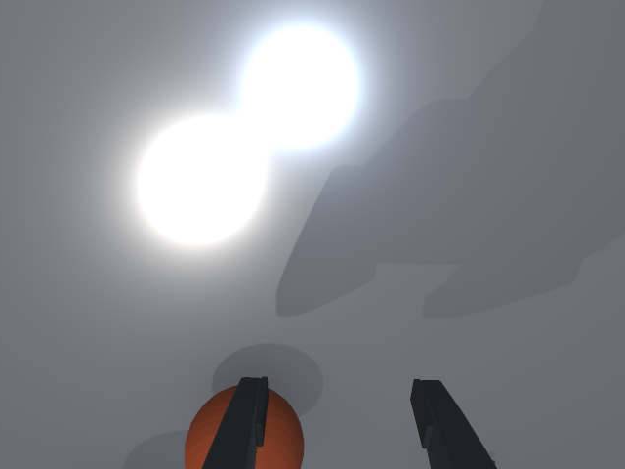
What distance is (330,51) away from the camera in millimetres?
111

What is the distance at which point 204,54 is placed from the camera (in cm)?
11.1

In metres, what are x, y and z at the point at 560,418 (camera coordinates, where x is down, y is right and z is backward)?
(0.077, 0.103, -0.175)

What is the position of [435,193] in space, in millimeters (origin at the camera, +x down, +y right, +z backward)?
(-13, 38, -130)

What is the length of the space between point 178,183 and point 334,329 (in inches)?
2.98

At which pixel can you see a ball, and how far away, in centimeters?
(276, 439), 13.7 centimeters

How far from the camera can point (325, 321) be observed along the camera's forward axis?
0.15m

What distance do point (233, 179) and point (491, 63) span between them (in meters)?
0.08

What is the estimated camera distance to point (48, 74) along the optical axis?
114mm

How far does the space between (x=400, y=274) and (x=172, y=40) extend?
0.10m

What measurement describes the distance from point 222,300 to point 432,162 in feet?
0.28

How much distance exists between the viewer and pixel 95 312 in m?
0.15

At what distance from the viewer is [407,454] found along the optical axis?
0.19 m

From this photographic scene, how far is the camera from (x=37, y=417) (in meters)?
0.18

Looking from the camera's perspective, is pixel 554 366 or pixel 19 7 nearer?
pixel 19 7

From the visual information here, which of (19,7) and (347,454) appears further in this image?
(347,454)

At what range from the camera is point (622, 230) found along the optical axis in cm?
13.5
